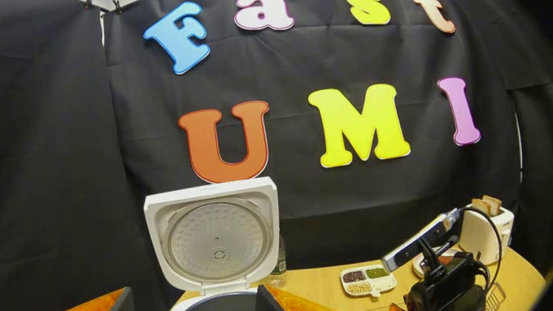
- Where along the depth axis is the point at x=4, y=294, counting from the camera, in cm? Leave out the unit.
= 27.9
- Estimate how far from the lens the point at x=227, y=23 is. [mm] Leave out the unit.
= 872
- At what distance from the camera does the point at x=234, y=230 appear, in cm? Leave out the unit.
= 42.5
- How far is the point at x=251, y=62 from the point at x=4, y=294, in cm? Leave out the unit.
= 114.1
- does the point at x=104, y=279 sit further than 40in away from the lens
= No.
